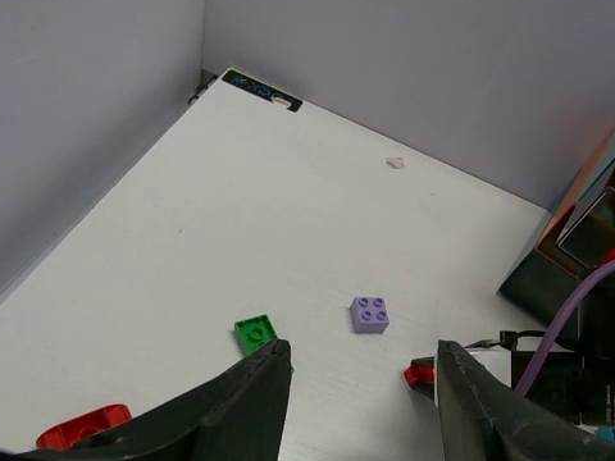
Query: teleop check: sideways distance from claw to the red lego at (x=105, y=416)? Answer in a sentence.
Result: It comes to 19.7 centimeters left.
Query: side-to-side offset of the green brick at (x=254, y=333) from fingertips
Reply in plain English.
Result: 11.2 centimeters left to line up with the green brick at (x=254, y=333).
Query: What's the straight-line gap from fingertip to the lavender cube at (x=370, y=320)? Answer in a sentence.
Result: The fingertips are 35.5 centimeters from the lavender cube at (x=370, y=320).
